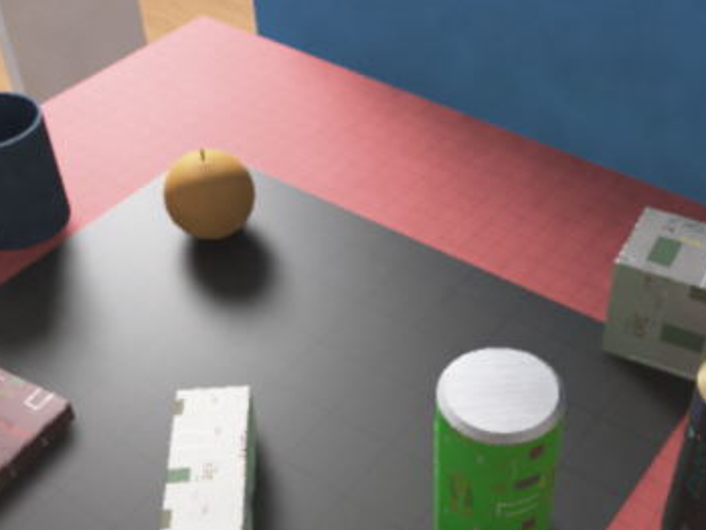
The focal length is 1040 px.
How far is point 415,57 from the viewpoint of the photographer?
106.7 cm

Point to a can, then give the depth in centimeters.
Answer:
(496, 458), 51.3 centimeters

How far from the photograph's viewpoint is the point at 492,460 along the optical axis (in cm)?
51.4

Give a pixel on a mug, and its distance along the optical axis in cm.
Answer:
(3,172), 78.2 cm

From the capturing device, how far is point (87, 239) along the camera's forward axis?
32.76 inches

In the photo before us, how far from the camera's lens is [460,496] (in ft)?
1.791

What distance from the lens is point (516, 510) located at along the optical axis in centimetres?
54.2

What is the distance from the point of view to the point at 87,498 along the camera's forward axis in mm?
640

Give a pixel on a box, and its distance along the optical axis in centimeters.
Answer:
(704, 294), 63.9 centimeters

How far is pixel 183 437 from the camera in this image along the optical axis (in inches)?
24.58
